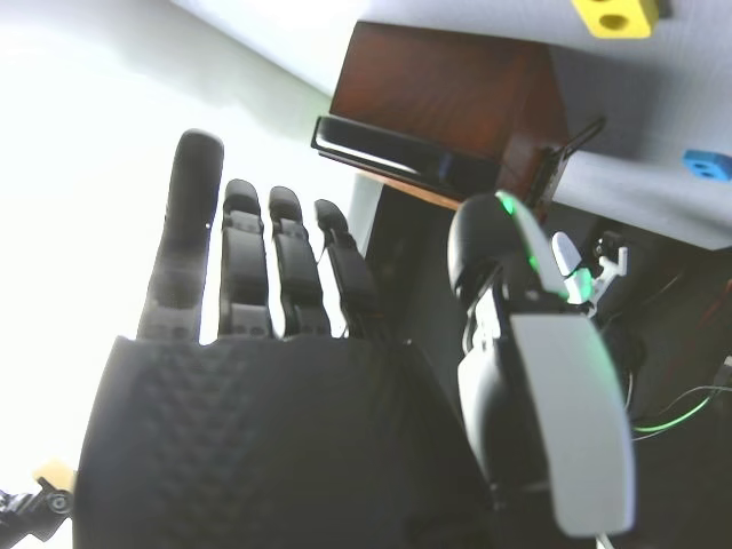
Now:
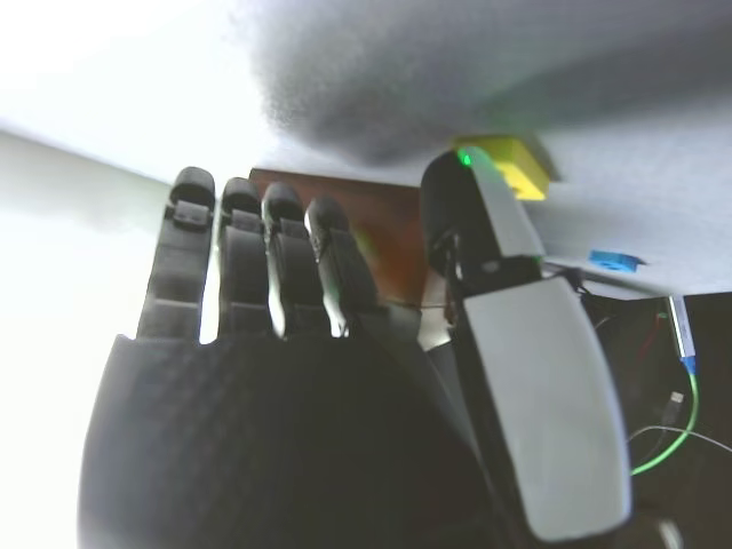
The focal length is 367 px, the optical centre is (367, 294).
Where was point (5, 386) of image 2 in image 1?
[115, 226]
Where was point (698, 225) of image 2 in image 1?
out of view
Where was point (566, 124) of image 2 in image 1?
out of view
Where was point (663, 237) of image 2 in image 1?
out of view
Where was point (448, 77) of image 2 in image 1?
out of view
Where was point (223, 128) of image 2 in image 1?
out of view
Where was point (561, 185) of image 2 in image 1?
[670, 24]
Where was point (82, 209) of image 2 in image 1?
[188, 72]
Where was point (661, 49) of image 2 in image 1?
out of view
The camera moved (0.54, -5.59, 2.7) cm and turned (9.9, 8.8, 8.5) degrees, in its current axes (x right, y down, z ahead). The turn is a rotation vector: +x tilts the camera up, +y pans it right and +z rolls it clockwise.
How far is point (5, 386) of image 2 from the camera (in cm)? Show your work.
Same point in image 1: (115, 226)
Lens distortion: too large to triangulate
Estimated depth: about 35.0 cm
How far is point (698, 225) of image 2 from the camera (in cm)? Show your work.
Same point in image 1: out of view, so can't triangulate
Estimated depth: about 16.1 cm
